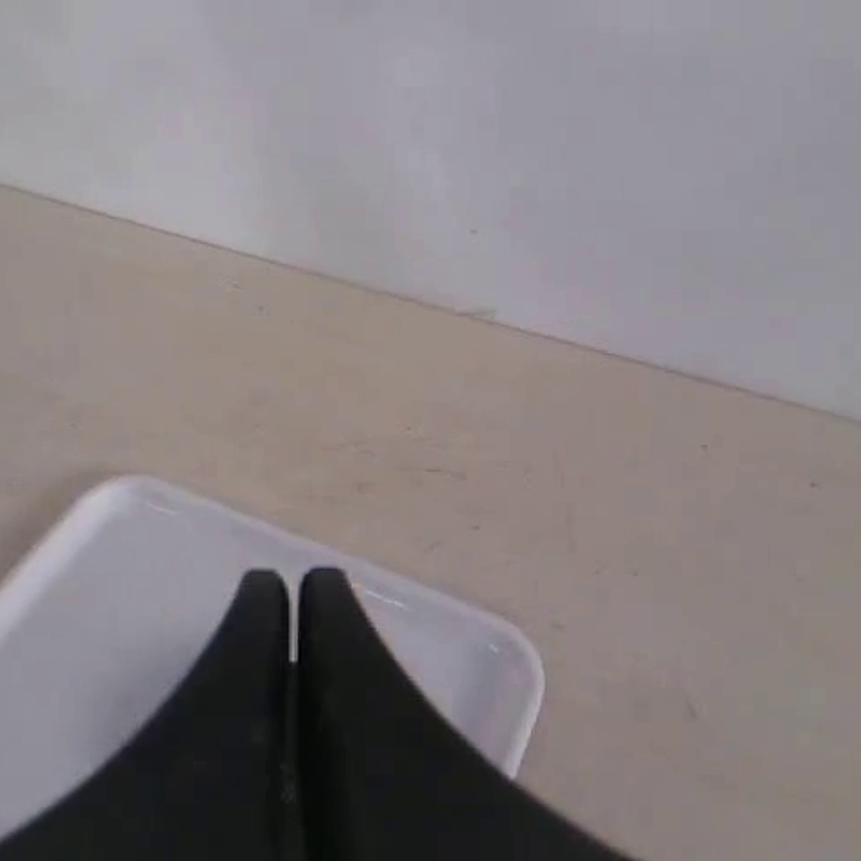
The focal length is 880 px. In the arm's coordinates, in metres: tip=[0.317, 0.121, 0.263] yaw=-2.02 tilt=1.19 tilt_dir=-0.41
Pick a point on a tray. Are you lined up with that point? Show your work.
Tray: pixel (6, 673)
Where the gripper would land, going straight down: below the image
Error right in the image ≈ -0.165 m
Error up in the image ≈ 0.161 m
Image right, in the arm's axes = (cos(yaw), sin(yaw)) = (cos(-2.02), sin(-2.02)) = (-0.434, -0.901)
Image up, in the arm's axes = (-sin(yaw), cos(yaw)) = (0.901, -0.434)
Move = error right * image right + error up * image up = -0.165 * (-0.434, -0.901) + 0.161 * (0.901, -0.434) = (0.217, 0.079) m
New position = tip + move = (0.317, 0.121) + (0.217, 0.079) = (0.534, 0.200) m
Distance to move = sqrt(0.217^2 + 0.079^2) = 0.231 m
Lined up (within 0.02 m)? 0.231 >= 0.02, so no
